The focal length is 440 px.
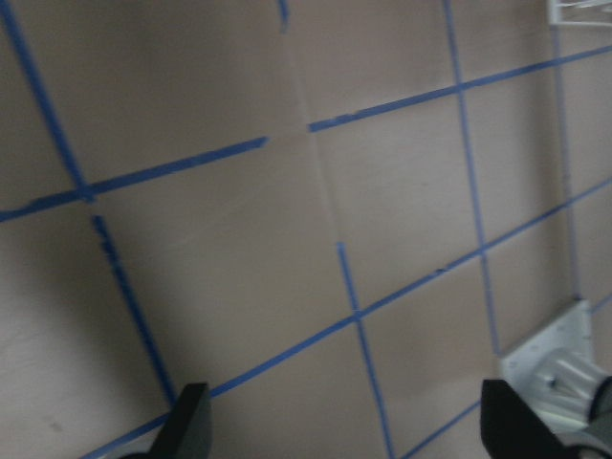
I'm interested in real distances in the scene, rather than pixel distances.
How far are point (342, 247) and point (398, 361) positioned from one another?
20.0 centimetres

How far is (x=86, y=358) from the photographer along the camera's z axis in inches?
15.90

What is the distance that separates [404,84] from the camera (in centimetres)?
54.8

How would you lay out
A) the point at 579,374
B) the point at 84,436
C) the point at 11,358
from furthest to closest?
the point at 579,374 > the point at 84,436 > the point at 11,358

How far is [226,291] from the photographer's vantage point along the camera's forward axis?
0.465 meters

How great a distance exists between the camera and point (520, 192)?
2.304 feet

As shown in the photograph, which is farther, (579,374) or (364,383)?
(579,374)

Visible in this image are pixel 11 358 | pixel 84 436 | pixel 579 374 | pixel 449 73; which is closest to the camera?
pixel 11 358

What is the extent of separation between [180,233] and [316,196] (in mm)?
158

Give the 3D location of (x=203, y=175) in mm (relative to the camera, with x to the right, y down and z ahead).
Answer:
(-103, -55, 433)

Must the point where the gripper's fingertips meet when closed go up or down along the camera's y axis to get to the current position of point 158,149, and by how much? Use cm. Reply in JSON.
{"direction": "up", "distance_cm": 13.3}

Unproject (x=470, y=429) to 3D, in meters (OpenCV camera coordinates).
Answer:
(0.267, 0.327, 0.729)

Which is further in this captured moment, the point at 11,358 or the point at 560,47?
the point at 560,47

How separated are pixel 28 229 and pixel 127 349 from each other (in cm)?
14.0

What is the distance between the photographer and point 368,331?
57.8 cm

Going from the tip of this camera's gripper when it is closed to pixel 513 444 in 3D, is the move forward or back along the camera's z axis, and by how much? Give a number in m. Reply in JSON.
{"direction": "back", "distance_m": 0.039}

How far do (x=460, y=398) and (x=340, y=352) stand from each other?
0.269 metres

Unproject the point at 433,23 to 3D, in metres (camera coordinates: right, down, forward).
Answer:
(0.157, -0.262, 0.558)

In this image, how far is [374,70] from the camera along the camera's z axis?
52.1 centimetres

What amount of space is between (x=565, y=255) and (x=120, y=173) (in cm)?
75.6

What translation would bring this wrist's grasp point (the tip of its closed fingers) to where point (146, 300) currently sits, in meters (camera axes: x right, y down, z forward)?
(-0.167, 0.009, 0.264)

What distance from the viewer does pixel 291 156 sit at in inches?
18.92

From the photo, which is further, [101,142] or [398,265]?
[398,265]

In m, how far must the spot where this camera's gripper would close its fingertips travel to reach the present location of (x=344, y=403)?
0.450

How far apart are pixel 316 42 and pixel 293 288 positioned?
271 millimetres

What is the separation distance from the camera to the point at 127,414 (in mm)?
431

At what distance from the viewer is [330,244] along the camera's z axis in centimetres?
52.5
